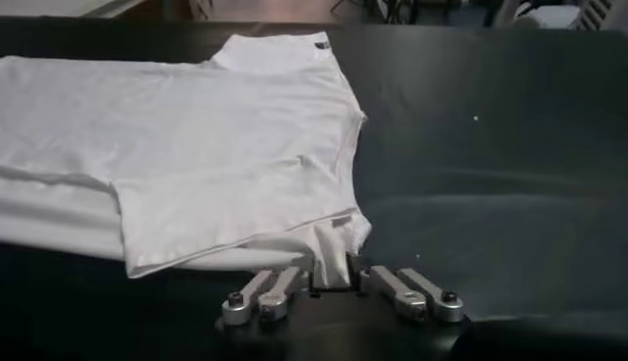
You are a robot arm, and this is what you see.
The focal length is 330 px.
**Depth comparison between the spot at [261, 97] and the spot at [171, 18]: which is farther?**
the spot at [171, 18]

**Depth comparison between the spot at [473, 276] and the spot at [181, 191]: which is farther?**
the spot at [181, 191]

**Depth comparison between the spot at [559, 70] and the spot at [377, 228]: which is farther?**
the spot at [559, 70]

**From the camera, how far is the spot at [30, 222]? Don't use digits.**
eleven inches

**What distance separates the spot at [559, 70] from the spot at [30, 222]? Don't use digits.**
twenty-seven inches

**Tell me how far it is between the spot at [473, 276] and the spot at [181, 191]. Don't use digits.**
ten inches

